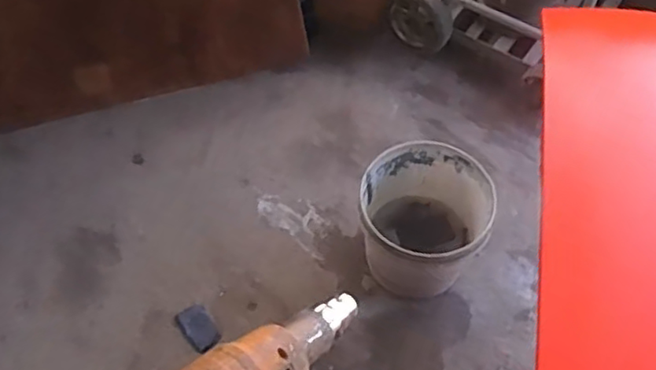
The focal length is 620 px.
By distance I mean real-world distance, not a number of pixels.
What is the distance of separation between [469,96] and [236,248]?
82.9 centimetres

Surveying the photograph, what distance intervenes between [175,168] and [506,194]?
0.929 meters

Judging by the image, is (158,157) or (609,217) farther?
(158,157)

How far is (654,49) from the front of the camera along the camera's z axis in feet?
3.505

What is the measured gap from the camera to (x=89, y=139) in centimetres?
177.4

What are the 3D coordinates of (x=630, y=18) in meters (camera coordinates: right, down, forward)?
(0.546, -0.300, 1.127)

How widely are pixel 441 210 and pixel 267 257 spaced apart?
0.465 metres

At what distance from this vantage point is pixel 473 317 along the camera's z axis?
1.553m

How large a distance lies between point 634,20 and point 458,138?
736 millimetres

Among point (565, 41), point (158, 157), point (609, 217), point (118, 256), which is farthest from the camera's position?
point (158, 157)

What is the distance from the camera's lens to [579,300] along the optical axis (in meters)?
0.819

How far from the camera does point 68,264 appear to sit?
159.0cm

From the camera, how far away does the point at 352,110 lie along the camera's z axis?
1.856m

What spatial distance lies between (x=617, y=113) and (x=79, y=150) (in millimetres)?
1391

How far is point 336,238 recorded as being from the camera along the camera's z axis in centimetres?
166.0

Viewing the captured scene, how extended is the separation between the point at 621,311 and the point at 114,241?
1.238 metres

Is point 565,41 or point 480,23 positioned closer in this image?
point 565,41

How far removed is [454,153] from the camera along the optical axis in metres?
1.478

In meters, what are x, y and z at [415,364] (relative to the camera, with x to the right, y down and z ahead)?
(0.206, 0.420, 1.466)

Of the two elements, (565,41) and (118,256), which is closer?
(565,41)

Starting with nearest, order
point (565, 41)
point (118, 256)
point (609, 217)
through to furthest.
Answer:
point (609, 217), point (565, 41), point (118, 256)

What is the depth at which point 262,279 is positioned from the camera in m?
1.593

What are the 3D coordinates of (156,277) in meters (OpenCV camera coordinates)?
(-0.435, 0.235, 1.587)
